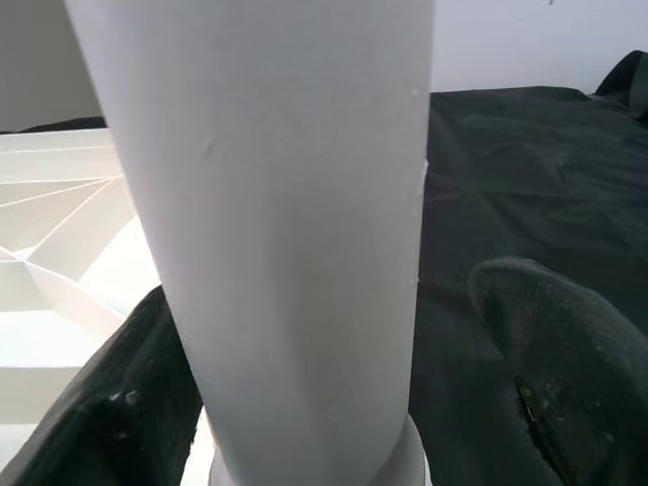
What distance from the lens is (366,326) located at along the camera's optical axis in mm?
58

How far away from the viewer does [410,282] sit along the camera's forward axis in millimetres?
66

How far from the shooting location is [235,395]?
0.06m

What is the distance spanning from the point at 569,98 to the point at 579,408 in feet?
1.53

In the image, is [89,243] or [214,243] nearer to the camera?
[214,243]

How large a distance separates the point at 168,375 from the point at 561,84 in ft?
1.78

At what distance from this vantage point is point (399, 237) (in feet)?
0.19

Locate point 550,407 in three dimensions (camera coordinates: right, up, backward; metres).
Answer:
(0.039, -0.029, -0.069)

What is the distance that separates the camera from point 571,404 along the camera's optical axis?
0.210ft

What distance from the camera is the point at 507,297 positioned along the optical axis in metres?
0.08

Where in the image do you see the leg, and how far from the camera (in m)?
(282, 203), 0.049 m

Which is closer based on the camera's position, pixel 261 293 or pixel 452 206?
pixel 261 293

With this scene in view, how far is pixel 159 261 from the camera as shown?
5.9cm

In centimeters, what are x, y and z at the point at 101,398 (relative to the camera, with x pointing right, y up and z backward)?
(-3.1, -2.2, -5.7)

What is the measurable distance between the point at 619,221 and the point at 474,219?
81 millimetres

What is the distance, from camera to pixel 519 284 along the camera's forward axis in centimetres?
8.0

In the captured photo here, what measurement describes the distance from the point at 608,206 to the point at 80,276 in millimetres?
331

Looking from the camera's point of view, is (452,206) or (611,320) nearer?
(611,320)
